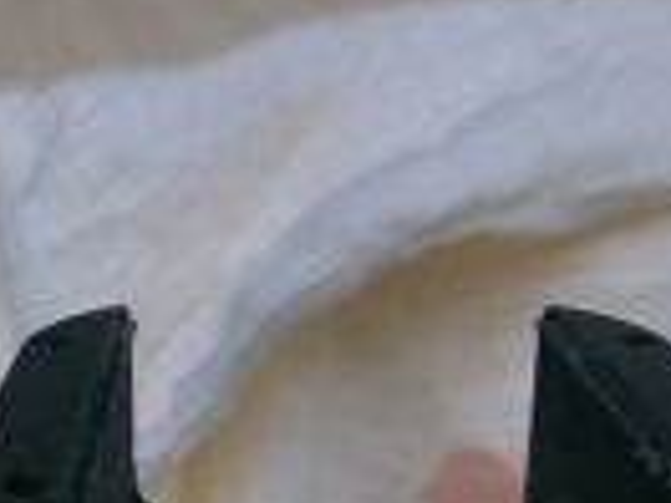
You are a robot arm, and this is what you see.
Query: Are the camera and the cloth seen at (434, 231) separated by more than 10 inches? Return a boolean.
Result: False
Query: Distance of the point at (33, 276) from camera < 17 inches? Return a boolean.
Result: True
Query: i need the depth for the point at (490, 500)
(in inches)
Result: About 6.0 inches.
Query: Quick sanity check: the point at (632, 297) more than 4 inches out from the camera? Return a boolean.
Result: True
Query: Estimate how far from the lens the point at (576, 368) is. (in inches)
Result: I'd say 3.6 inches.
